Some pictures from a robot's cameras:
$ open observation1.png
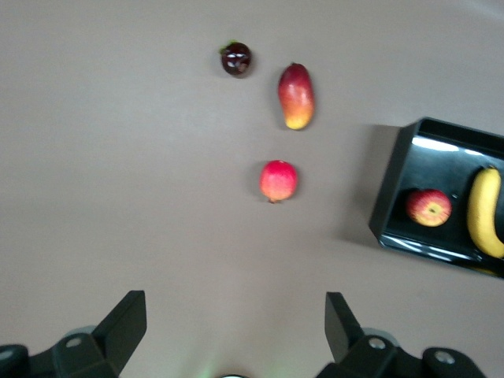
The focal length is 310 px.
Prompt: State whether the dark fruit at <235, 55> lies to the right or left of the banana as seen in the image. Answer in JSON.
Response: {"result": "left"}

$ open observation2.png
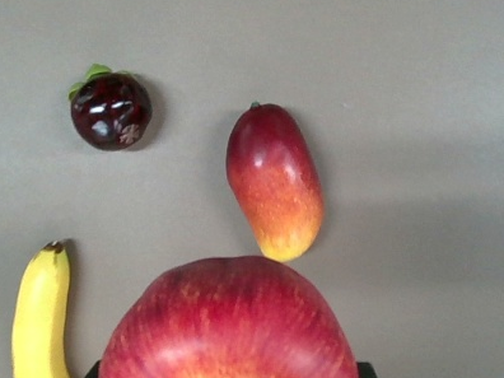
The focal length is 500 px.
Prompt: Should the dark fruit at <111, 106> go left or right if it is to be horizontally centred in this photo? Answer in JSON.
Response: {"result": "right"}

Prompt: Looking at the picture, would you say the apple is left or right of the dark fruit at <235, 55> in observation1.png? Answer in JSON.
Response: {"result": "right"}

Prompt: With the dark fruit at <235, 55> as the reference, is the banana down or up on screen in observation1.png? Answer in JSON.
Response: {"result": "down"}

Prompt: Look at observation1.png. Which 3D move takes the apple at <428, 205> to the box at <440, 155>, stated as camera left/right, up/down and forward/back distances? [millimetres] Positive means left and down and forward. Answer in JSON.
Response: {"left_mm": -52, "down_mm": -99, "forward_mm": 47}

